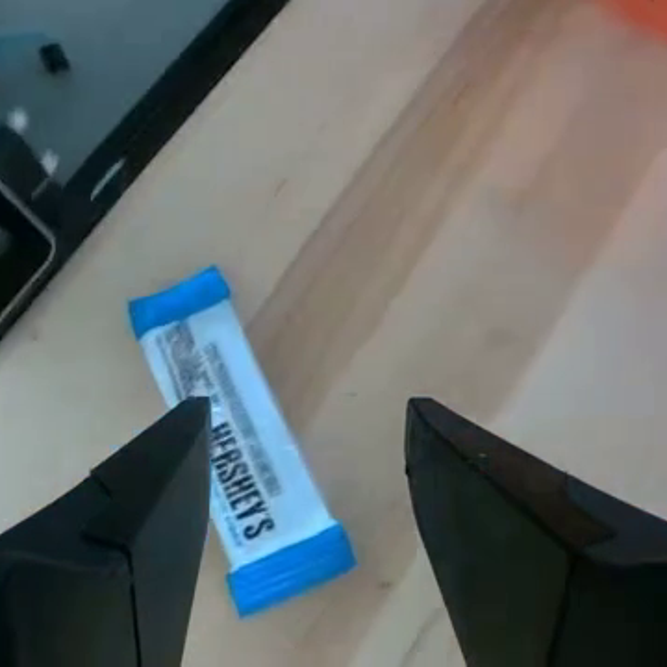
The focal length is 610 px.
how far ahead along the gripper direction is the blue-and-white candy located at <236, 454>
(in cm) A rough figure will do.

4

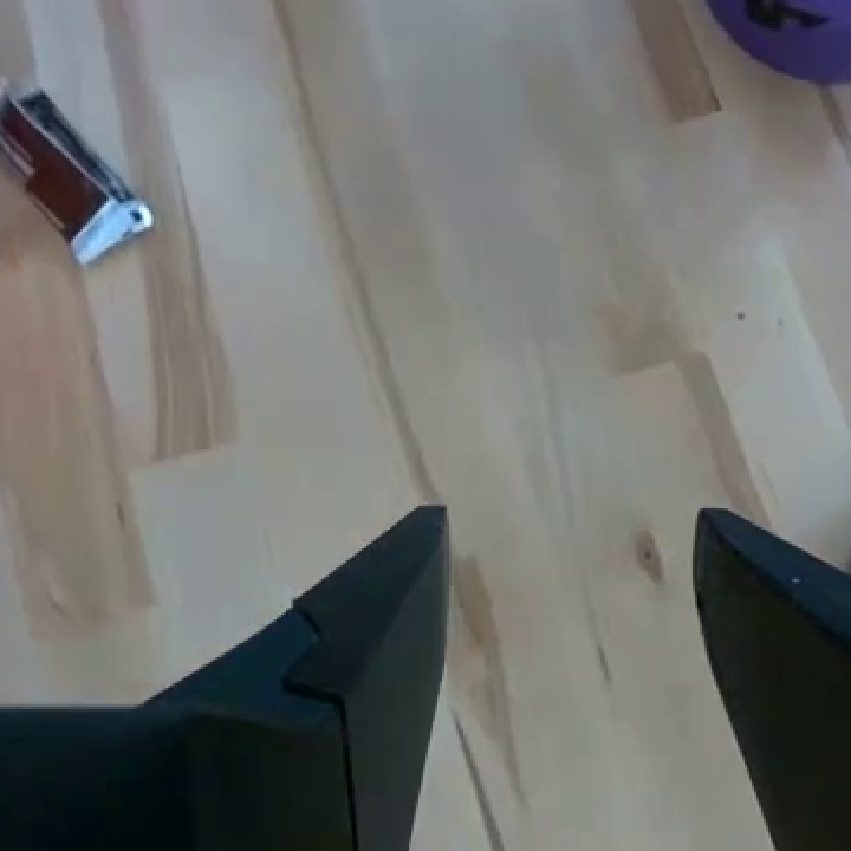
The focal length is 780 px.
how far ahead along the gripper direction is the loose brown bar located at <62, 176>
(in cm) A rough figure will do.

20

